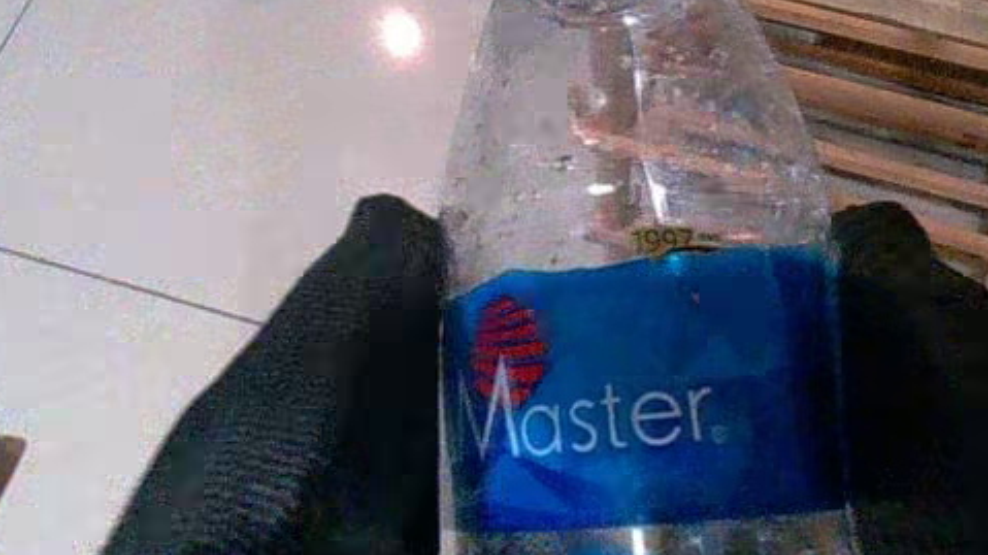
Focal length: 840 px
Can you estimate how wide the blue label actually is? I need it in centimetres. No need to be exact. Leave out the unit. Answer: 2
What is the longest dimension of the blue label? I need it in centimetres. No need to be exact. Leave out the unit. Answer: 4
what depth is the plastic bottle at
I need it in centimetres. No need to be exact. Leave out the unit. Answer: 7
